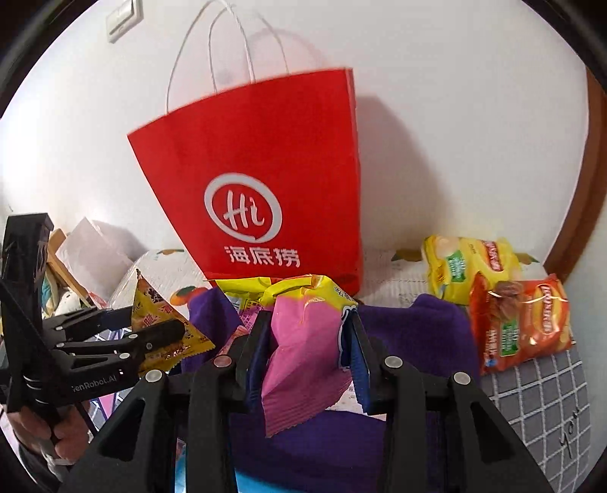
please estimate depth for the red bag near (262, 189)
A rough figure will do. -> From where the picture was taken, the red bag near (262, 189) is about 8 in away.
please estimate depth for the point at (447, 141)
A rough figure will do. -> From where the picture was taken, the point at (447, 141) is about 10 in away.
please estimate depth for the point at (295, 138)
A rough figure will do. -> From where the picture was taken, the point at (295, 138) is about 6 in away.
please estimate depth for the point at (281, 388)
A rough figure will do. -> From where the picture was taken, the point at (281, 388) is about 3 in away.
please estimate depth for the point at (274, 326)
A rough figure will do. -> From where the picture was taken, the point at (274, 326) is about 4 in away.
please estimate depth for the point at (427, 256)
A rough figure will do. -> From where the picture was taken, the point at (427, 256) is about 12 in away.
